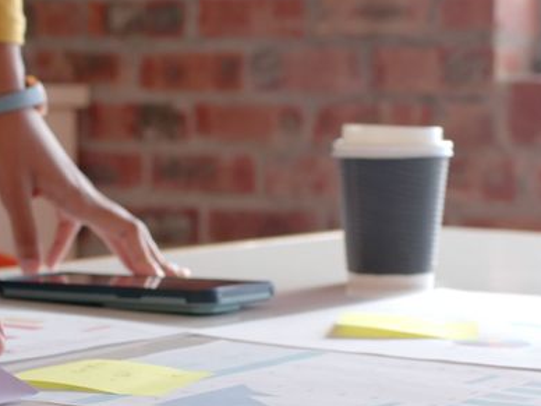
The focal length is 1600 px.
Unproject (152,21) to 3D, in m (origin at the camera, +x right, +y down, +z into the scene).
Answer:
(-0.21, -0.32, 2.82)

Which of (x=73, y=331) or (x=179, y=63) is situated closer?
(x=73, y=331)

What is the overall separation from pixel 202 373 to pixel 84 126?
2.08 meters

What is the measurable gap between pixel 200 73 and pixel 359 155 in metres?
1.50

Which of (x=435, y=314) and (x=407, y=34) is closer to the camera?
(x=435, y=314)

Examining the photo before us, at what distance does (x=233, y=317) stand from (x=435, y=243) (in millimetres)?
267

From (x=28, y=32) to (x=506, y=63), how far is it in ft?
2.97

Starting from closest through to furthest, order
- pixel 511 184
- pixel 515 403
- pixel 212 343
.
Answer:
pixel 515 403 → pixel 212 343 → pixel 511 184

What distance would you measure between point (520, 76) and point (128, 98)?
0.71 metres

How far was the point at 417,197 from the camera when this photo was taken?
1302mm

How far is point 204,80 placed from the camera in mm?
2784

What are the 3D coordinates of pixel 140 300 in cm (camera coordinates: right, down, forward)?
(-9, 7, 114)

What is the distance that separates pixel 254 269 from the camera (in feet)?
4.75

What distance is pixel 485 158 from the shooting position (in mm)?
2552

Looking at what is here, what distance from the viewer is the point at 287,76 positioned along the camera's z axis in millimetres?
2703

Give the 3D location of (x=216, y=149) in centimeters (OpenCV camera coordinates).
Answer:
(-9, -9, 279)

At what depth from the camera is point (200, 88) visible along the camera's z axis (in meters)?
2.79

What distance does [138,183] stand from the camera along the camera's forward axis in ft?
9.48

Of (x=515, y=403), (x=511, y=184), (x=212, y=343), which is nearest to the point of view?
(x=515, y=403)

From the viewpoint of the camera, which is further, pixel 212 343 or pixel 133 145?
pixel 133 145

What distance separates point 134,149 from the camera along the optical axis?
2877mm

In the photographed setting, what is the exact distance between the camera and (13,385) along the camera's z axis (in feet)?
2.61

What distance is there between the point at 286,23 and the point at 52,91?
0.45 m
